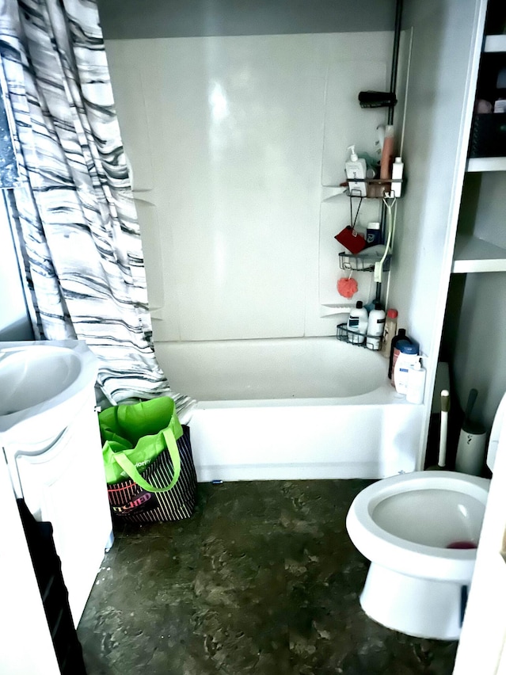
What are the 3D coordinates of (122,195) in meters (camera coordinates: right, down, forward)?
(-0.48, -0.52, 1.70)

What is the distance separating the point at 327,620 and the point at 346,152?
2.00 m

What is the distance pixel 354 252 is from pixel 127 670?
6.35 ft

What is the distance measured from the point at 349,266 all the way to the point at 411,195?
1.65 ft

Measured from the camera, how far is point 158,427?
6.17 feet

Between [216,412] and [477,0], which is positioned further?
[216,412]

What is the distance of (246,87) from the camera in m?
2.22

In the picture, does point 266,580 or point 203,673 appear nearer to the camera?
point 203,673

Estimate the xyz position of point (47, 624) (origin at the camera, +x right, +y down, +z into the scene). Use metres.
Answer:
(-0.45, 0.63, 1.03)

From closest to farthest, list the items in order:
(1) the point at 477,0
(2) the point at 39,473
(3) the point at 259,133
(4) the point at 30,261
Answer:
1. (2) the point at 39,473
2. (1) the point at 477,0
3. (4) the point at 30,261
4. (3) the point at 259,133

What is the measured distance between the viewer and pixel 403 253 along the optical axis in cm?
219

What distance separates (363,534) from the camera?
4.24 ft

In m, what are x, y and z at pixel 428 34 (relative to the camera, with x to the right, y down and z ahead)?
(0.68, -1.17, 1.81)

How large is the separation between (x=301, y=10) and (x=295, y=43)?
0.13 metres

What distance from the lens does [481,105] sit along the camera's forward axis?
1.54m

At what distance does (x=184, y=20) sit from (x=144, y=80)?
31 centimetres

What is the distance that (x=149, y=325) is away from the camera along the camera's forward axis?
1.91m

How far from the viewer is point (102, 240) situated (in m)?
1.70

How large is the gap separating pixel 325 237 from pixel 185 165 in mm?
799

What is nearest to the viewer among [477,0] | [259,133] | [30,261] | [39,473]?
[39,473]

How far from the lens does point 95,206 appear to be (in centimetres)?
167

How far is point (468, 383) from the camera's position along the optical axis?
2.07 m

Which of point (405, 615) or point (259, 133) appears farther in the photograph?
point (259, 133)
